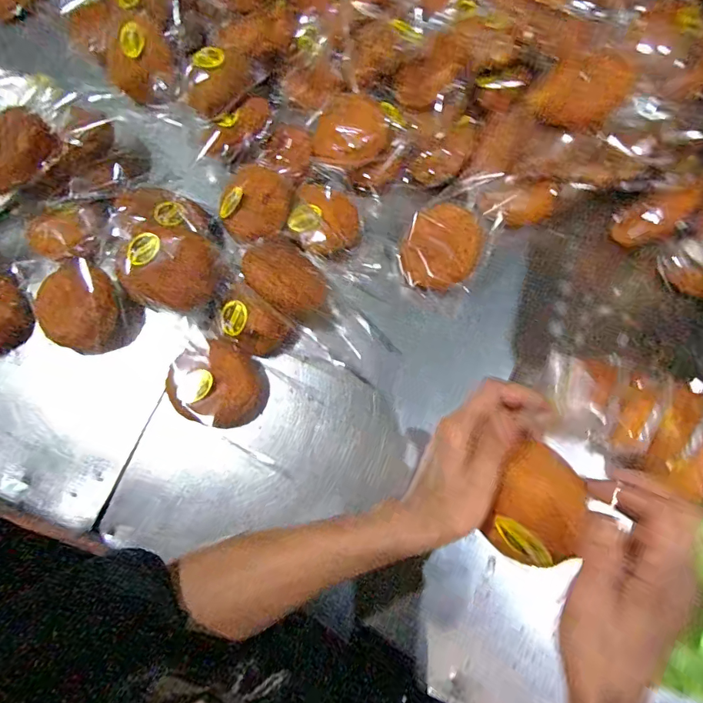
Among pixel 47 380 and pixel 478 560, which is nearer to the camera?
pixel 478 560

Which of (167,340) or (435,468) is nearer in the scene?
(435,468)

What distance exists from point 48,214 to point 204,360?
0.867 ft

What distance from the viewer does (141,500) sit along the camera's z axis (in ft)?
1.579

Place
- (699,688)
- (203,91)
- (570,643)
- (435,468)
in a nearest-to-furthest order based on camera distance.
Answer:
(570,643), (435,468), (699,688), (203,91)

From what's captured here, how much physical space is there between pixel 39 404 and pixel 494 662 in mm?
571

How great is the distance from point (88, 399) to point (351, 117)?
1.535ft

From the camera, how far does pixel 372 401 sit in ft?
1.652

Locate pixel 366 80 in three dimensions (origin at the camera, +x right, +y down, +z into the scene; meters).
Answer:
(0.018, -0.333, 0.535)

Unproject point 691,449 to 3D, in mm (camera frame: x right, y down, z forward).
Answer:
(318, 92, 407)

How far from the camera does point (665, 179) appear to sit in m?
0.483

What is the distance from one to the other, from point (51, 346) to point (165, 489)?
212 mm

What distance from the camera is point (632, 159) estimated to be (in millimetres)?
483

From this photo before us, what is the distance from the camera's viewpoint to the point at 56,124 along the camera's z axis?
511 millimetres

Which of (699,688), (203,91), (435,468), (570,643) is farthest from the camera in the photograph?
(203,91)

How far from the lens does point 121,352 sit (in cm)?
52.5

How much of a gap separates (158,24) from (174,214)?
0.935 feet

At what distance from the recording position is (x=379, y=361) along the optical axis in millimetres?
516

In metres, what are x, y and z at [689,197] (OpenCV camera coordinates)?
(0.371, -0.169, 0.478)

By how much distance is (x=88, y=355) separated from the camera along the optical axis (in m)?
0.513

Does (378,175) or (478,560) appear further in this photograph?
(378,175)

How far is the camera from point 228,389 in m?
0.482

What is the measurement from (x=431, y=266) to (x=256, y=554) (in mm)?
348
